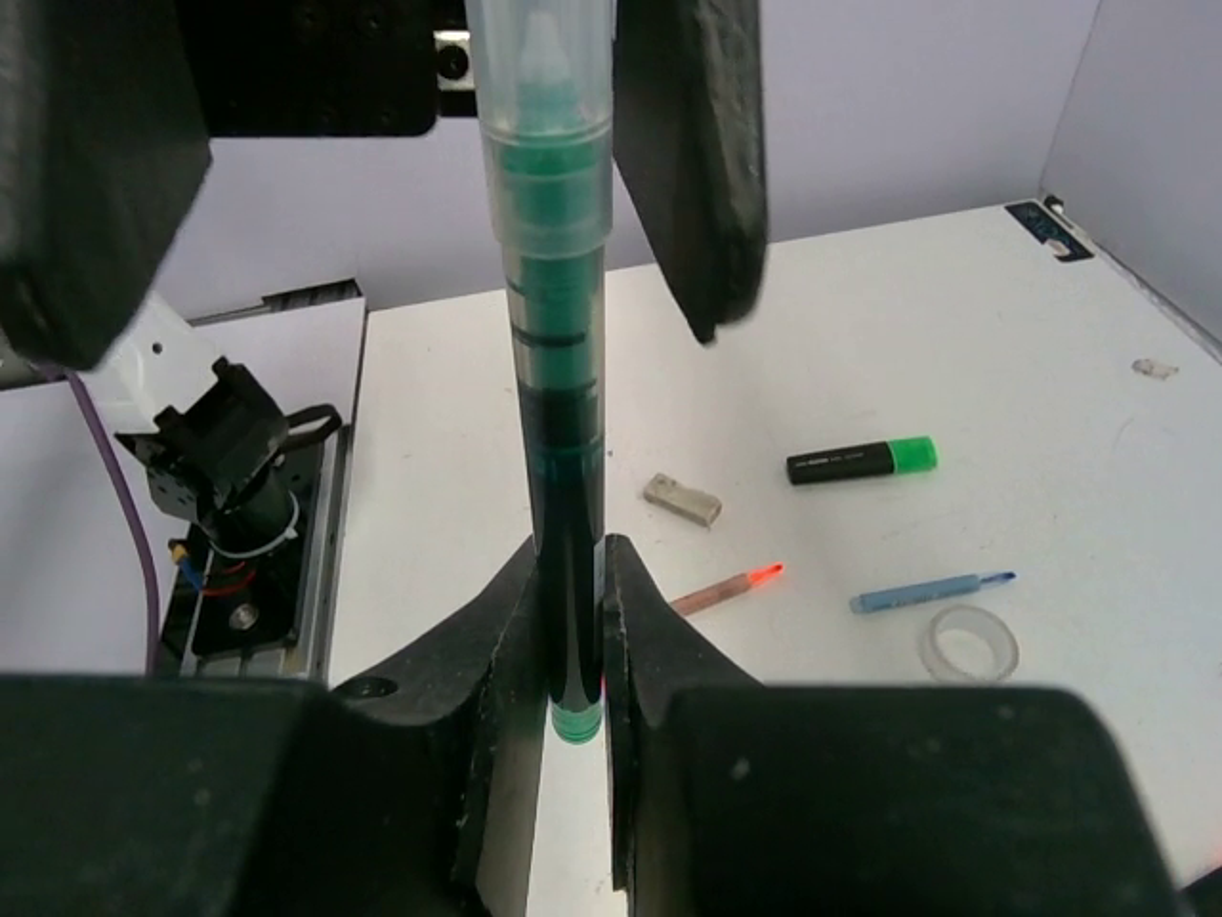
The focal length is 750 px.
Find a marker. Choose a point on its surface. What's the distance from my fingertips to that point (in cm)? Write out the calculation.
Where the fingertips would meet: pixel (579, 553), depth ≈ 14.9 cm
Marker: pixel (898, 457), depth ≈ 53.7 cm
Ahead = object depth − fingertip depth = 53.7 − 14.9 = 38.8 cm
Right of the fingertips ≈ 21.3 cm
Down from the fingertips ≈ -2.5 cm
Total distance = √(ahead² + right² + down²) = √(38.8² + 21.3² + (-2.5)²) = 44.3 cm
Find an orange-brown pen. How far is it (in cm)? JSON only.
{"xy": [739, 583], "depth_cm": 49.0}
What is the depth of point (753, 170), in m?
0.077
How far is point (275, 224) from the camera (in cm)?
71.6
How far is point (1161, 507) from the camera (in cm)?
50.3
